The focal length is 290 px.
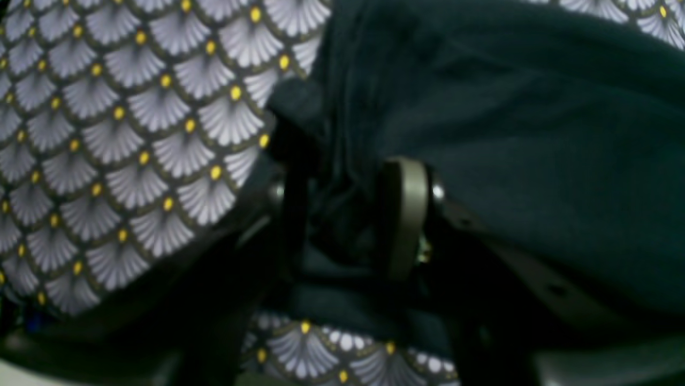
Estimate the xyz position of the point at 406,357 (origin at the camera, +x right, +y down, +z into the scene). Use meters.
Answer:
(0.026, 0.071, 0.128)

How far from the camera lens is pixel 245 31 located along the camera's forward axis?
14.3 centimetres

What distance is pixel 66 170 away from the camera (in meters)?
0.147

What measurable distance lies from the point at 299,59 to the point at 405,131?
0.064 metres

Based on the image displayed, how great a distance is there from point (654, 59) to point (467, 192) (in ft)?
0.319

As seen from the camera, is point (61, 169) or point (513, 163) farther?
point (61, 169)

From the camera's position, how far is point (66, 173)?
0.147 meters

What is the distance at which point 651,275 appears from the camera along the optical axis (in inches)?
4.44

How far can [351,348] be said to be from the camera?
13.0cm

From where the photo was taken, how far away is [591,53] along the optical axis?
0.393ft

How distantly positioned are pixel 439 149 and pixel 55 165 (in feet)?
0.630

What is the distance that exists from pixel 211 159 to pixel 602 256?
6.91 inches

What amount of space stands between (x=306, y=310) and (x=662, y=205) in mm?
155

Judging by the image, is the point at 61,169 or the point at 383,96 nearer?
the point at 383,96

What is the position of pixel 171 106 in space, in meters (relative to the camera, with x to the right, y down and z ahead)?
(-0.088, -0.045, 0.145)

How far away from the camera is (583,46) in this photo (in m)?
0.120

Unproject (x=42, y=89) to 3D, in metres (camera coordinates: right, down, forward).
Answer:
(-0.164, -0.057, 0.152)

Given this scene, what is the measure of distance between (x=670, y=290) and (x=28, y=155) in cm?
30.4

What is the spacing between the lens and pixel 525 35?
0.123m

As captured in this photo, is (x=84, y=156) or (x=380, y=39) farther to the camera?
(x=84, y=156)

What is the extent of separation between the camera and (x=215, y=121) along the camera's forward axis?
142 mm
